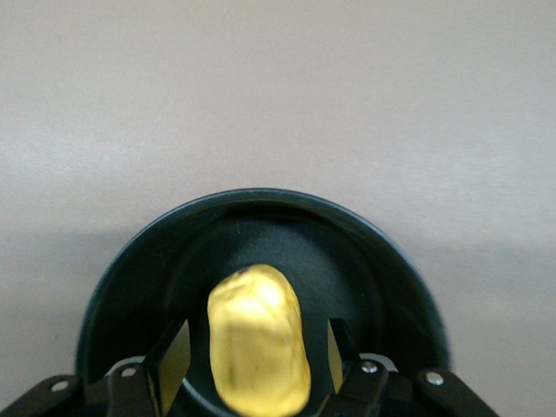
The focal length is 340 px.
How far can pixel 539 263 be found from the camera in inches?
9.14

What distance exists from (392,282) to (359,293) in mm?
36

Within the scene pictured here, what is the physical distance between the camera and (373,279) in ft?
0.752

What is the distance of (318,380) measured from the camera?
23.4 cm

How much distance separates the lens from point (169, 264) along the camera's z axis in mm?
227

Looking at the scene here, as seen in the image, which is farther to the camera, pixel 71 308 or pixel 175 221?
pixel 71 308

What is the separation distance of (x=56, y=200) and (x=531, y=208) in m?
0.344

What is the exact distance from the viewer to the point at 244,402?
18.9 centimetres

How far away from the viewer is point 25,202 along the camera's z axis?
25.1cm

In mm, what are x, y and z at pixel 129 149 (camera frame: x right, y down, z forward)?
(-112, -45, 248)

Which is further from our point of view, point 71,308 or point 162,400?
point 71,308

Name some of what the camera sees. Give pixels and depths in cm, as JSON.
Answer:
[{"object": "potato", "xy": [258, 322], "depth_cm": 18.8}]

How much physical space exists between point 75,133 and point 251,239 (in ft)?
0.511

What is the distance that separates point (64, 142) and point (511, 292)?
1.120 feet

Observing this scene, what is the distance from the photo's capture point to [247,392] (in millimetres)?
188

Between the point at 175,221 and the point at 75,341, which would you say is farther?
the point at 75,341

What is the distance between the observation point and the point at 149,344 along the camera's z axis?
21.9cm

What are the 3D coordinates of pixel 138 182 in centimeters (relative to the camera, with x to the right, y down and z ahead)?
(-10.4, -2.1, 24.7)
